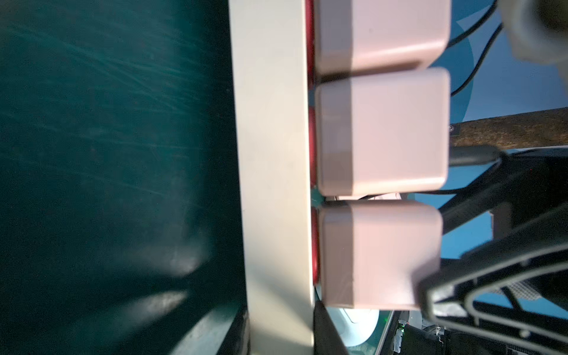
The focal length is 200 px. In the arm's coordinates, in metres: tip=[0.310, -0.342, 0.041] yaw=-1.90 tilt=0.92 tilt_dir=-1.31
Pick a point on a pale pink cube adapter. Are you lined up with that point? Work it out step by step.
Pale pink cube adapter: pixel (381, 115)
Going straight down, the gripper lands at: (243, 285)
Offset right in the picture ≈ -0.001 m
Offset up in the picture ≈ 0.074 m
Picture right, in the arm's axes = (cos(yaw), sin(yaw)) = (cos(-1.90), sin(-1.90)) = (-0.323, -0.946)
Picture up, in the arm's axes = (-sin(yaw), cos(yaw)) = (0.946, -0.323)
Move = offset right × picture right + offset up × picture up = -0.001 × (-0.323, -0.946) + 0.074 × (0.946, -0.323) = (0.070, -0.023) m
Goal = tip + move = (0.310, -0.342) + (0.070, -0.023) = (0.380, -0.365) m
Length of the move = √(0.070² + (-0.023)²) = 0.074 m
Lined up (within 0.02 m)? 0.074 ≥ 0.02, so no
